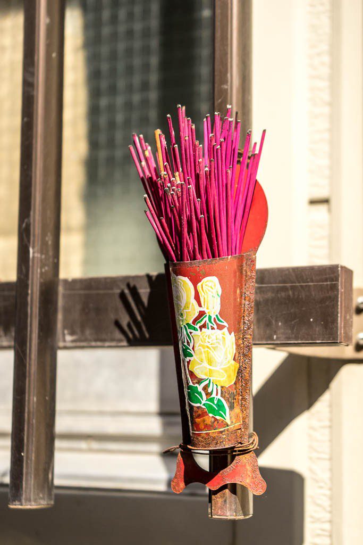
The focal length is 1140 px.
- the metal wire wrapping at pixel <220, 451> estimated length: 0.07 m
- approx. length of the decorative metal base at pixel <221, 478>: 0.06 m
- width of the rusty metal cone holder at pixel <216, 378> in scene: 0.05 m
